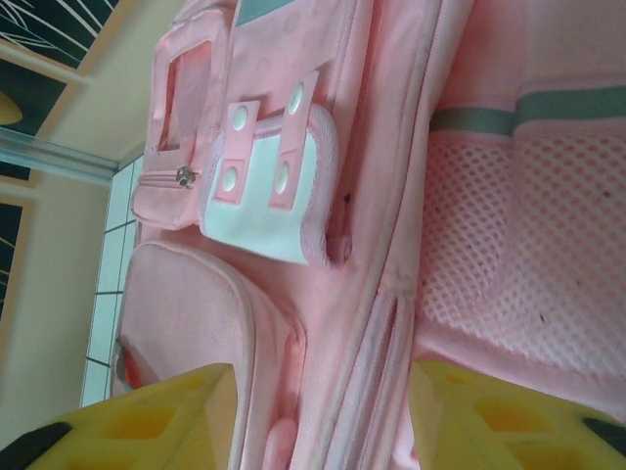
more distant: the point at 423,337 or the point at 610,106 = The point at 423,337
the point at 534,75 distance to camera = 12 centimetres
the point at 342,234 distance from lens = 15 centimetres
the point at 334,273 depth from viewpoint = 15 centimetres
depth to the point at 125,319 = 30 centimetres
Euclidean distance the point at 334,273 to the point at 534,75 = 9 centimetres
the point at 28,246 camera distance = 62 centimetres
